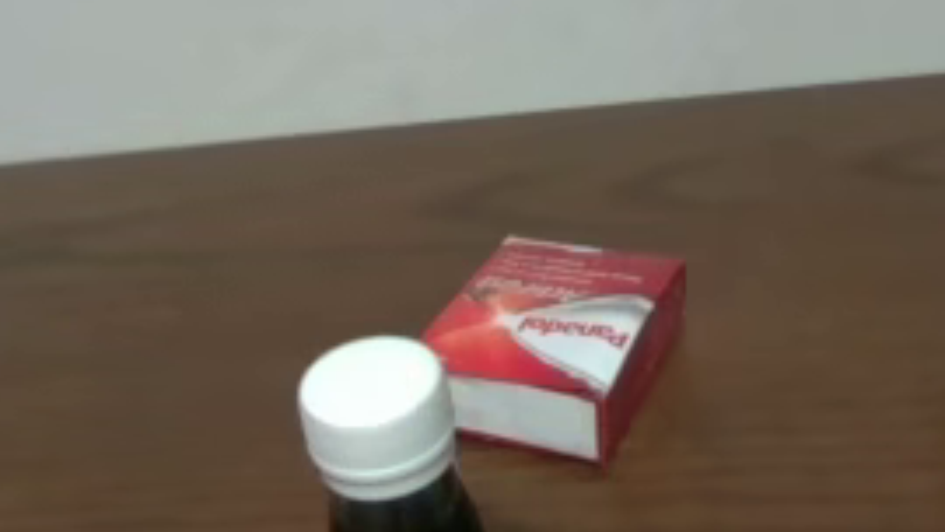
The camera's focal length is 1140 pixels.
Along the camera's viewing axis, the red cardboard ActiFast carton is 376 mm out.
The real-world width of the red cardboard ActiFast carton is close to 76 mm.
